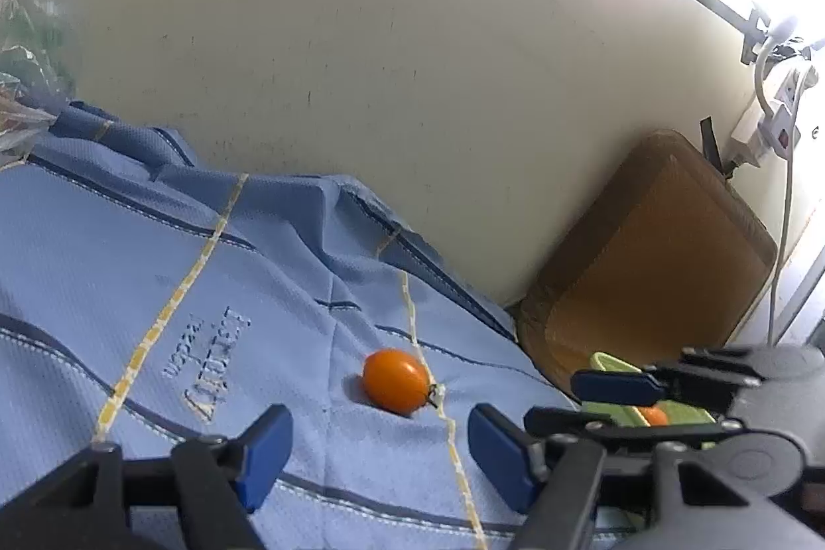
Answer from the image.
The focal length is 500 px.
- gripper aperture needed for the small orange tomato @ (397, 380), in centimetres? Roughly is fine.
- It's about 3 cm across.
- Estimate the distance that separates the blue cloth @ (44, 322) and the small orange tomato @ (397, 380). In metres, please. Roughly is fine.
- They're about 0.16 m apart.
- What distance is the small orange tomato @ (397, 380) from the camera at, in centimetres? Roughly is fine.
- Estimated at 24 cm.
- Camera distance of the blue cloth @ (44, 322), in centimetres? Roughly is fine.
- Somewhere near 16 cm.
